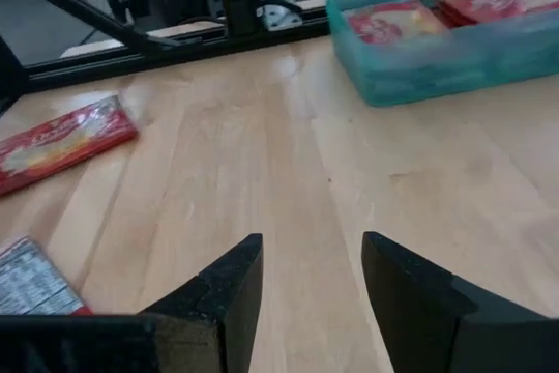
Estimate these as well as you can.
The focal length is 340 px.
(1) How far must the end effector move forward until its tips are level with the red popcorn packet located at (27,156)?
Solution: approx. 9.5in
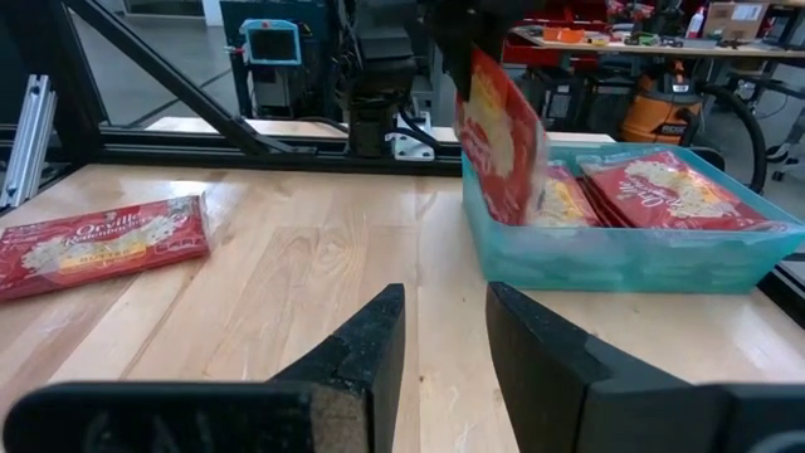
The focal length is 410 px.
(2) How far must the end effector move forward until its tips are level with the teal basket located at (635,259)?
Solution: approx. 7.6in
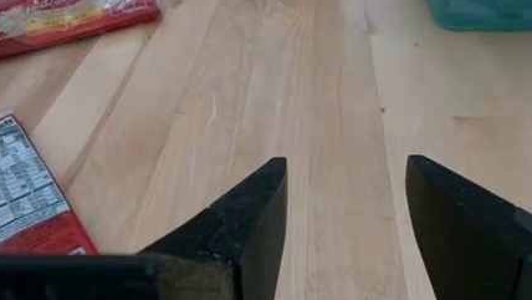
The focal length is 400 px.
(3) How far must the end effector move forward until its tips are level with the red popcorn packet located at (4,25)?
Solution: approx. 9.7in
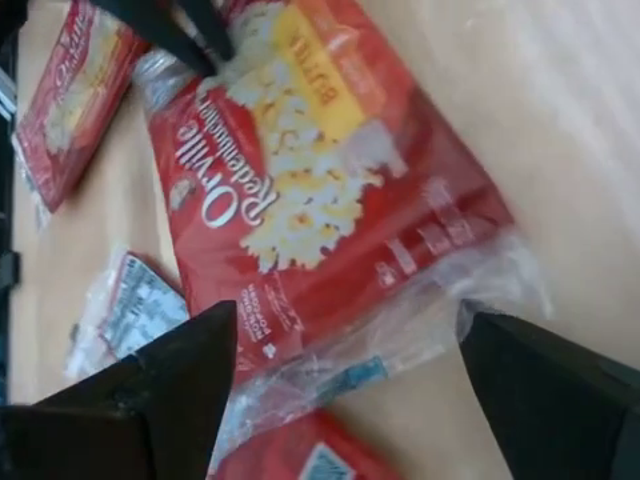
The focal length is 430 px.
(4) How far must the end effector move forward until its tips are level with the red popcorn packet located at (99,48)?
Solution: approx. 7.0in
